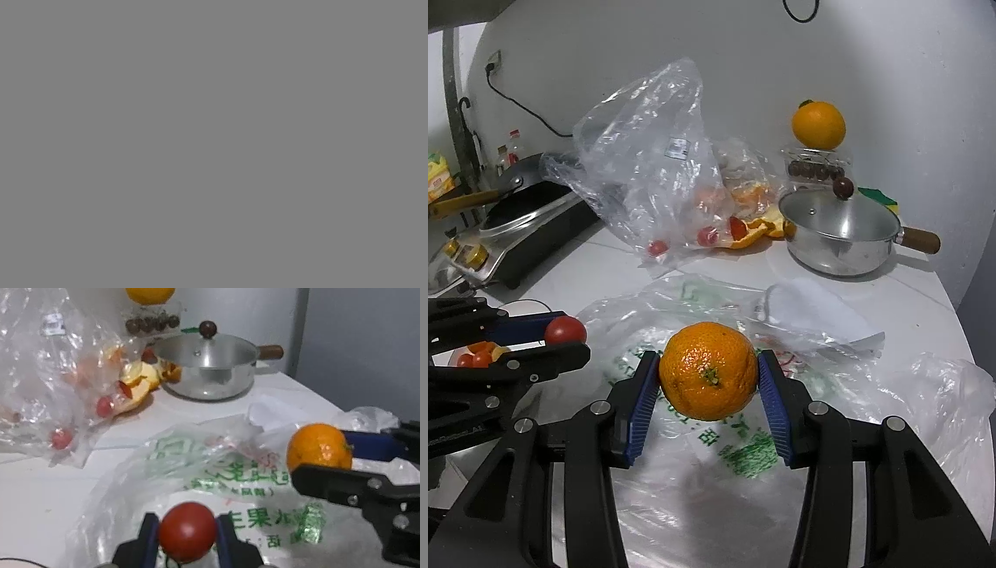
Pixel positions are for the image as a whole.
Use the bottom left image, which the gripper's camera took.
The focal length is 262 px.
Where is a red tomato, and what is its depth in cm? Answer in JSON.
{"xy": [187, 538], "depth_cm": 10.7}
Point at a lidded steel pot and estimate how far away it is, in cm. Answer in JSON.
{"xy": [209, 369], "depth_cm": 34.2}
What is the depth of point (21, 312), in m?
0.218
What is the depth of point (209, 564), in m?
0.199
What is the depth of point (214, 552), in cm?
20.7
